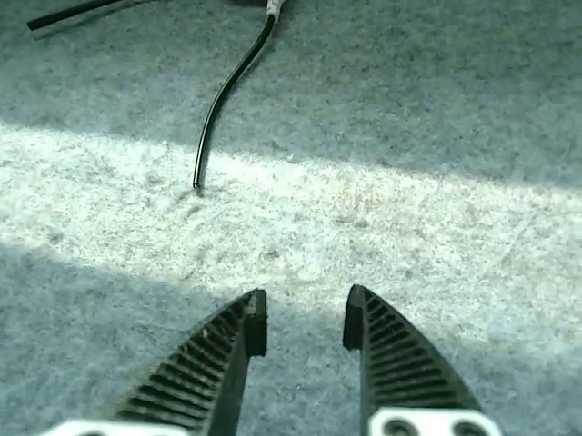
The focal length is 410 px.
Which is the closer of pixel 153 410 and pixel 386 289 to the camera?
pixel 153 410

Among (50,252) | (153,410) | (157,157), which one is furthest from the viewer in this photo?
(157,157)

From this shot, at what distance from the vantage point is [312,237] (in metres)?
0.18

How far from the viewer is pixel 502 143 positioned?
7.92 inches

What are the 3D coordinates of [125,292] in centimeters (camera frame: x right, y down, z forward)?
(-7.4, 3.1, 17.2)

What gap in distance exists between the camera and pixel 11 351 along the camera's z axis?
163 millimetres

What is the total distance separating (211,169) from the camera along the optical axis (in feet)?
0.67

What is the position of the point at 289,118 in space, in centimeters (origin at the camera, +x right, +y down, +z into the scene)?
(-0.6, -5.3, 21.6)

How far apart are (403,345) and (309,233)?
0.290 feet

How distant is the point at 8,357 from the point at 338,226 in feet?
0.47

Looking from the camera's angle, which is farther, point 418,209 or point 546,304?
point 418,209

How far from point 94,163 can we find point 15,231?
0.05 m

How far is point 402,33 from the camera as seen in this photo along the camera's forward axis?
0.24 metres

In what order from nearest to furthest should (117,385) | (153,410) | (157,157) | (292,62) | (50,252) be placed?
1. (153,410)
2. (117,385)
3. (50,252)
4. (157,157)
5. (292,62)

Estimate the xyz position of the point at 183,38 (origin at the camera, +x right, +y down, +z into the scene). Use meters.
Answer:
(-0.072, -0.111, 0.252)

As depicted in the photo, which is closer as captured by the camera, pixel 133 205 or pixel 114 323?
pixel 114 323

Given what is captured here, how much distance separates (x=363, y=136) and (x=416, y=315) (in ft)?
0.30

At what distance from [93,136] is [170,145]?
1.69 inches

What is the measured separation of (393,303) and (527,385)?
0.06 meters

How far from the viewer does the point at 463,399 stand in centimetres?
8.4

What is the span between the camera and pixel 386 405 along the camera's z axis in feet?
0.27

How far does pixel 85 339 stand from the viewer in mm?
163

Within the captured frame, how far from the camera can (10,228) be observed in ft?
0.62
